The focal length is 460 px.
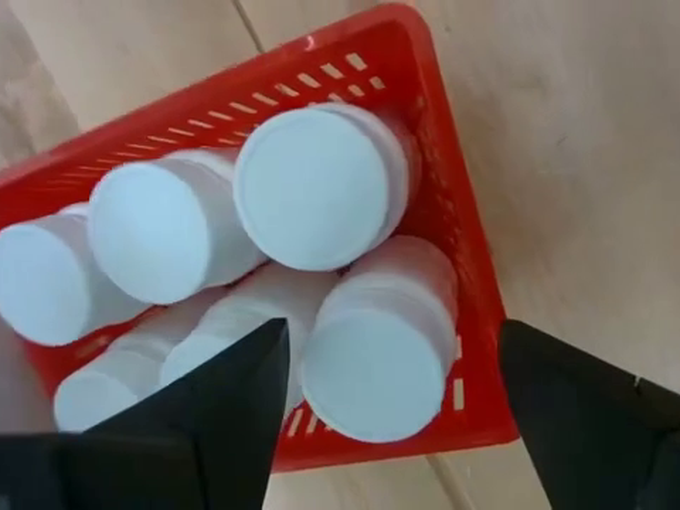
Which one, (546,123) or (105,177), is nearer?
(105,177)

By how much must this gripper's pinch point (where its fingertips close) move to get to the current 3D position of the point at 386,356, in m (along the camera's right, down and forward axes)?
(-0.003, 0.003, -0.006)

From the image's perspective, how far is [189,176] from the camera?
11.0 cm

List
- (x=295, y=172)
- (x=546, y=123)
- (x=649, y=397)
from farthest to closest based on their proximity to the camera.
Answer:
(x=546, y=123) > (x=295, y=172) > (x=649, y=397)

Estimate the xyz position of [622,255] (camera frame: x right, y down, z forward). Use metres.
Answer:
(0.098, 0.000, 0.156)

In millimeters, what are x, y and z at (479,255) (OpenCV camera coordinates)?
(33, 0, 108)

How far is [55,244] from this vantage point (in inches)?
4.79

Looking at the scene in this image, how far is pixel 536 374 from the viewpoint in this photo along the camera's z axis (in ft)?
0.280

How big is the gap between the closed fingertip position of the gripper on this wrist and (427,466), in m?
0.121

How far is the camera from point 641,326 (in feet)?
0.529

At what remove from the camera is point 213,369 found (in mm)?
78

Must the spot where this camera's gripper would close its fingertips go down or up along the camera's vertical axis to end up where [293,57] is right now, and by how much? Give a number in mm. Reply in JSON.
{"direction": "up", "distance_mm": 66}

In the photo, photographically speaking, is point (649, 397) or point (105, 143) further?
point (105, 143)

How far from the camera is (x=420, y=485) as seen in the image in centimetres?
20.4

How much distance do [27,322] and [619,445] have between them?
0.466 ft

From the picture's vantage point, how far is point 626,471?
6.2cm

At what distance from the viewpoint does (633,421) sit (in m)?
0.060

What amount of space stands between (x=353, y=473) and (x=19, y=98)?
0.724 ft

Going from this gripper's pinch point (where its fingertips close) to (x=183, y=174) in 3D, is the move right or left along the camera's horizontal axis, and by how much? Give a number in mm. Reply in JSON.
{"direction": "left", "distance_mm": 50}

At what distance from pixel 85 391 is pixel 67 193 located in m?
0.066

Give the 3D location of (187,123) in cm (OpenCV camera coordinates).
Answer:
(-4.1, -3.6, 12.6)

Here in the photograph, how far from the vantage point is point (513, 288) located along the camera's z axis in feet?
0.552

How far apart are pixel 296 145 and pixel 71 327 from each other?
81 mm

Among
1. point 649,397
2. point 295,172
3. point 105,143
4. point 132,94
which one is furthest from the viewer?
point 132,94

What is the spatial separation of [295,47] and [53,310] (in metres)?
0.094

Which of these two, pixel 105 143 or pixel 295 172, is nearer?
pixel 295 172

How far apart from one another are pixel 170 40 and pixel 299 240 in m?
0.119
